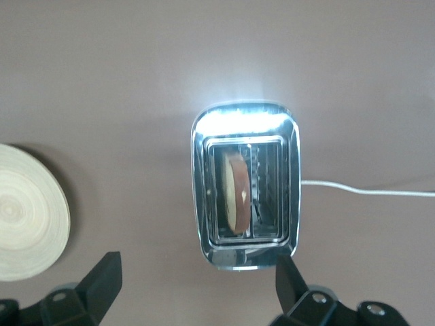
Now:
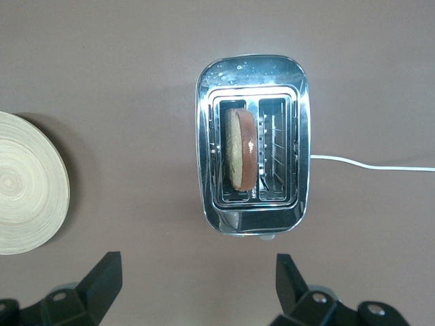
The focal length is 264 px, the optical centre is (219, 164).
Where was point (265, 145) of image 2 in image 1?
[258, 177]
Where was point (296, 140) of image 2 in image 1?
[287, 181]
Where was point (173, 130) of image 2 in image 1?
[170, 159]
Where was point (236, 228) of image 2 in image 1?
[231, 264]
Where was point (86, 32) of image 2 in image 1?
[83, 64]
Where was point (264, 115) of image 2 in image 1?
[257, 150]
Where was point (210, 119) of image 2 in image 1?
[205, 164]
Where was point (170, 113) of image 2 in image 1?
[166, 142]
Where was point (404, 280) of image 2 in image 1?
[393, 297]
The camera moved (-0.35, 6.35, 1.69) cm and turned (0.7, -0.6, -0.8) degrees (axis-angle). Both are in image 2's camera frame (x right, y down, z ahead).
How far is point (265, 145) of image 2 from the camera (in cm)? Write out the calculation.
Match in image 1: (258, 177)
Lens distortion: small
With the camera's turn undone = (258, 177) rotated by (-0.7, 0.6, 0.8) degrees = (261, 181)
Disparity in y = 181 - 145 = 36 px
Pixels from centre = 181 - 164 = 17 px
Depth = (focal length · move down - pixels from centre · move ahead) / disparity = (264 · 6.35 - 17 · 1.69) / 36 = (1676.4 - 28.73) / 36 = 1647.67 / 36 = 45.8 cm
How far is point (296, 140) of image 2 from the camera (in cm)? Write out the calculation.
Match in image 1: (287, 181)
Lens distortion: small
With the camera's turn undone = (287, 181) rotated by (-0.7, 0.6, 0.8) degrees = (290, 185)
Disparity in y = 185 - 140 = 45 px
Pixels from centre = 185 - 164 = 21 px
Depth = (focal length · move down - pixels from centre · move ahead) / disparity = (264 · 6.35 - 21 · 1.69) / 45 = (1676.4 - 35.49) / 45 = 1640.91 / 45 = 36.5 cm
